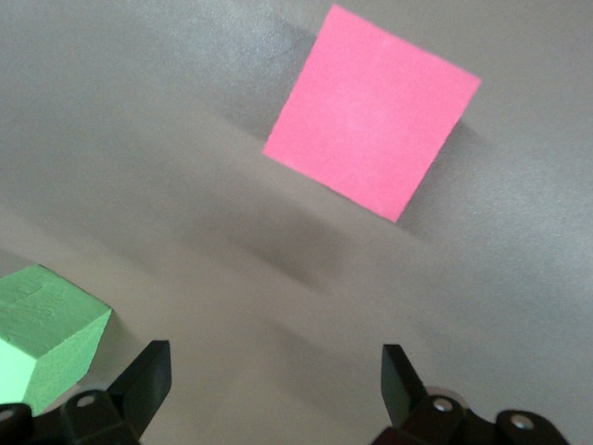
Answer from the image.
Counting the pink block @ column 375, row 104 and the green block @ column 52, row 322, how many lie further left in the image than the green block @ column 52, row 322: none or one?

none

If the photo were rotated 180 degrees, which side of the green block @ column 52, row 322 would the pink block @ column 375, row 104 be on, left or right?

left

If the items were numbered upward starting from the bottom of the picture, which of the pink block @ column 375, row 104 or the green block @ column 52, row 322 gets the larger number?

the pink block

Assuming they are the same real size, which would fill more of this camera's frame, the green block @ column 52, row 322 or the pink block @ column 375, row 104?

the pink block

